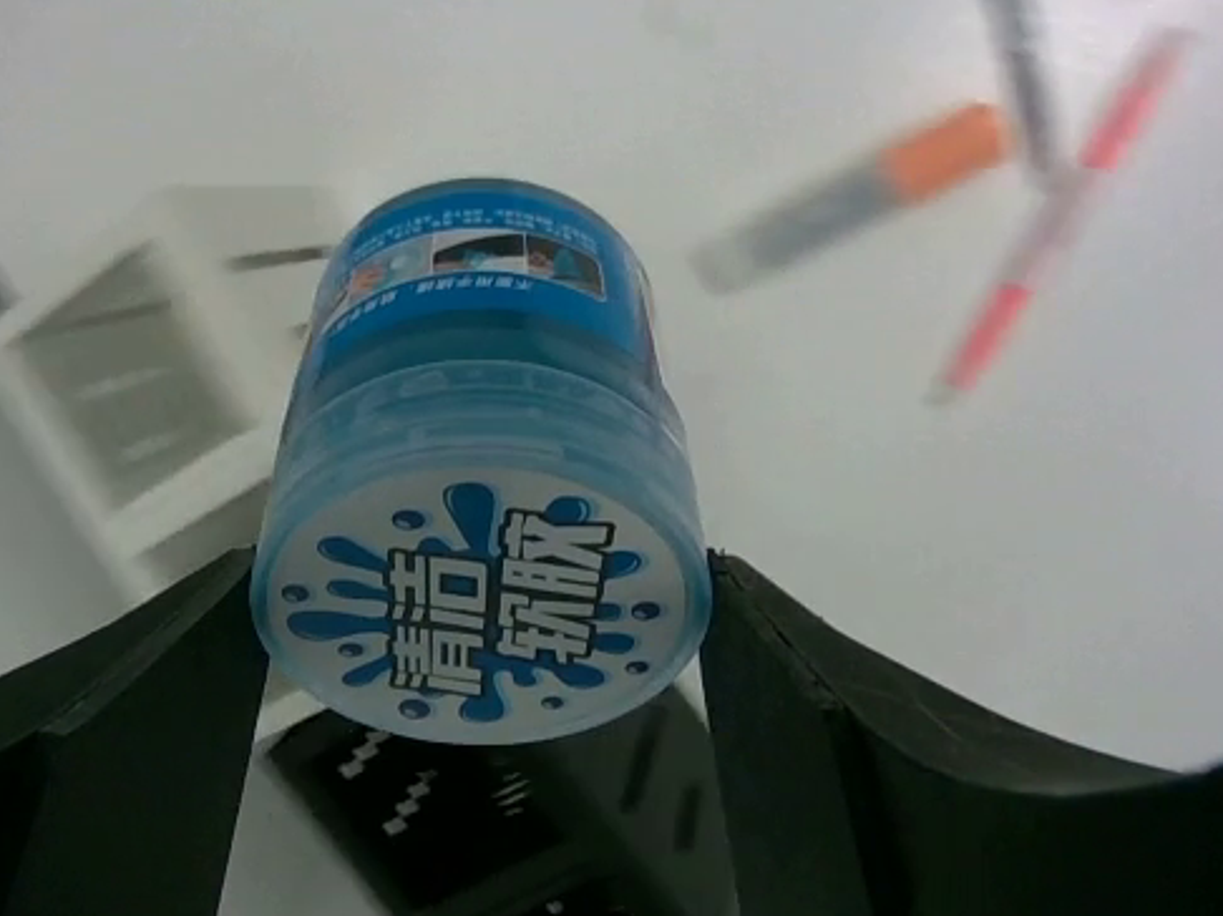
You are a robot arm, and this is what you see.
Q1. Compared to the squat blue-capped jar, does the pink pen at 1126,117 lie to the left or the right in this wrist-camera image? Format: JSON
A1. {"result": "right"}

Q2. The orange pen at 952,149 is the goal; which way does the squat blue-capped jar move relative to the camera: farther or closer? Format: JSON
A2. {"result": "farther"}

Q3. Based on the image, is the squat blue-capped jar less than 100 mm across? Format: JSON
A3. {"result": true}

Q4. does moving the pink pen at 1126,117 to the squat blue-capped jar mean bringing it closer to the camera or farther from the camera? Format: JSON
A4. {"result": "closer"}

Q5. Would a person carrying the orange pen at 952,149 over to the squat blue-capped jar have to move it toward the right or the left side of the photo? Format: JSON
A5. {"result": "left"}

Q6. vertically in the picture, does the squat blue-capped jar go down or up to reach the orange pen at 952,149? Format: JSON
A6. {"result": "up"}

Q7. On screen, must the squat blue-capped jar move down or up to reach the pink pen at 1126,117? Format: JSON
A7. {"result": "up"}

